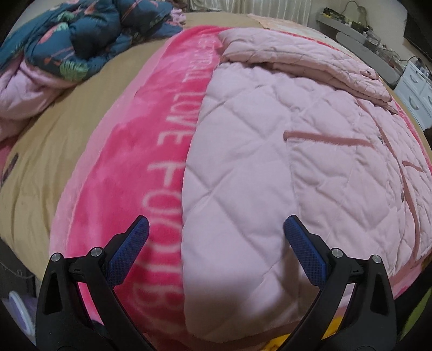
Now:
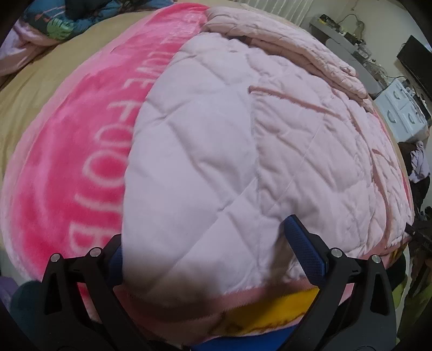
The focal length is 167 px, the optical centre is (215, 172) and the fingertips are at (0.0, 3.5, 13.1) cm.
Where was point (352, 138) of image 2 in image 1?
[383, 162]
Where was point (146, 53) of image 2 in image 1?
[172, 96]
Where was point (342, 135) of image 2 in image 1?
[374, 167]
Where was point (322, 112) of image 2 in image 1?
[354, 144]
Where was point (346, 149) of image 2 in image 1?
[378, 182]
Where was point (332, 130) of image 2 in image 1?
[364, 163]
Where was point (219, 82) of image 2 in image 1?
[254, 136]
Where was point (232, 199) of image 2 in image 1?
[277, 260]
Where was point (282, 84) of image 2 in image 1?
[313, 119]
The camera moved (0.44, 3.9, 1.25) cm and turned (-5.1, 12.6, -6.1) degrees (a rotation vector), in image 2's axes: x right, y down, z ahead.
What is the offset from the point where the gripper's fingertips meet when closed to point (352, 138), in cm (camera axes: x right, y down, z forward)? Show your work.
Match in image 1: (383, 162)
Lens distortion: too large to triangulate
Depth ≈ 15.8 cm
Right of the camera ≈ 17.8 cm
Down from the camera ≈ -4.4 cm
From the fingertips = (right, down, depth) - fingertips = (17.8, -4.4, 15.8) - (0.0, 3.5, 13.1) = (17.8, -7.9, 2.7) cm
Between the fingers? no
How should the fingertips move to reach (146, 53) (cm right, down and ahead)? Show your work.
Match in image 1: (172, 96)
Lens distortion: too large to triangulate
Depth ≈ 20.1 cm
Right of the camera ≈ -11.1 cm
Down from the camera ≈ -19.1 cm
From the fingertips = (right, down, depth) - fingertips = (-11.1, -19.1, 20.1) - (0.0, 3.5, 13.1) = (-11.1, -22.6, 7.0) cm
Between the fingers? no
